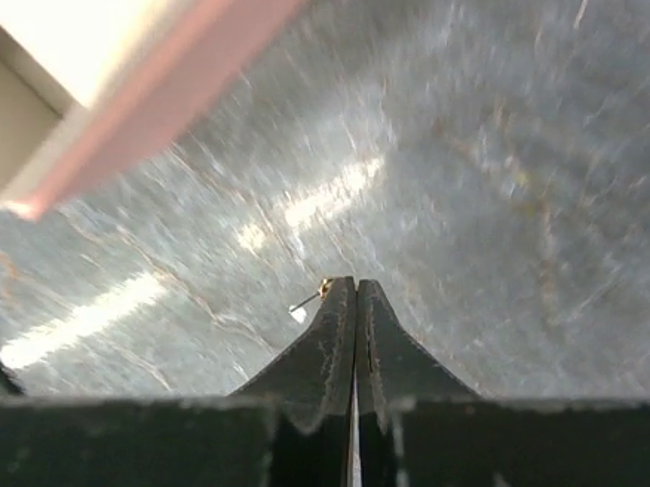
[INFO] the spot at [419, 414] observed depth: 0.035 m
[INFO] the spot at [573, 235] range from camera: 0.197 m
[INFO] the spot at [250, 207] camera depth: 0.222 m
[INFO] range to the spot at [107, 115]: 0.132 m
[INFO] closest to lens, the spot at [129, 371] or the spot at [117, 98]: The spot at [117, 98]
